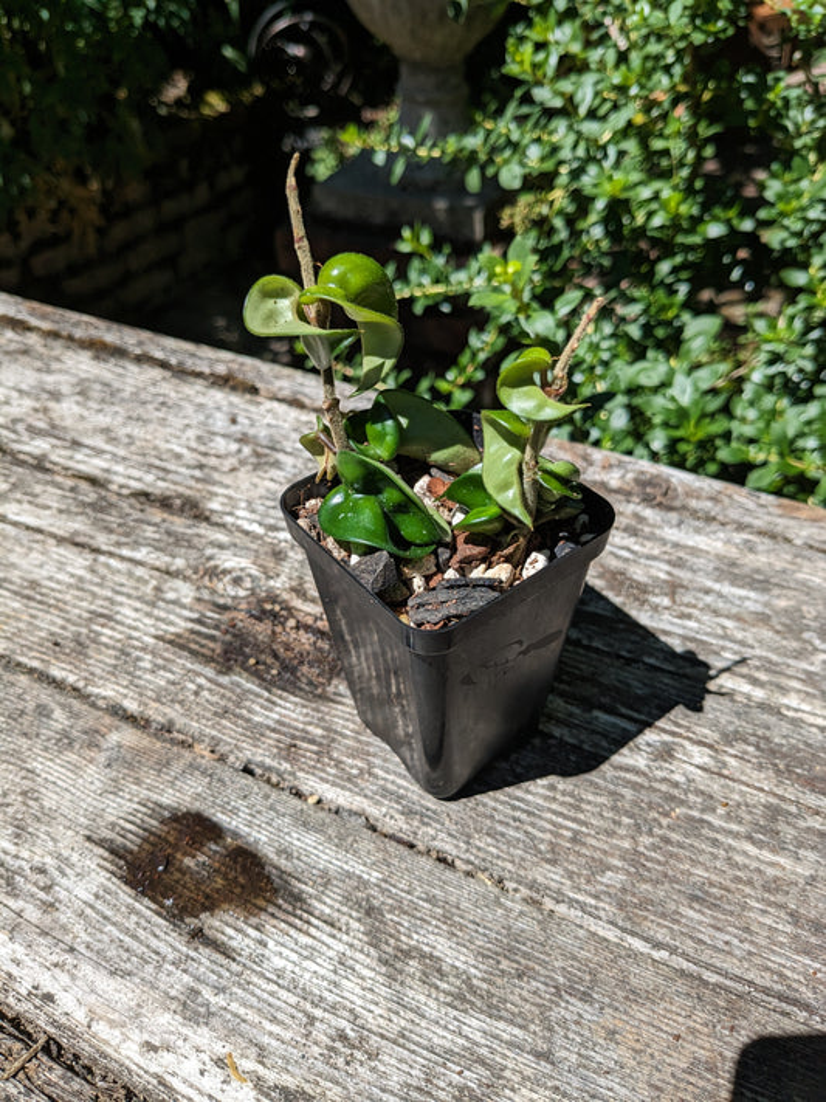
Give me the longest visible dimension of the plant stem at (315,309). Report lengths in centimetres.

Estimated 8.8 cm.

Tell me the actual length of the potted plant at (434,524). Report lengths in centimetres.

About 19.9 cm.

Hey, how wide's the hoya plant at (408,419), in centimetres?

Roughly 10.9 cm.

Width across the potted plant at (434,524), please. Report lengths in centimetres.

Around 9.1 cm across.

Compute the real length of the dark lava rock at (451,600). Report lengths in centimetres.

It's about 2.8 cm long.

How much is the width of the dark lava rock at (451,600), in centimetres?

I'd put it at 1.3 cm.

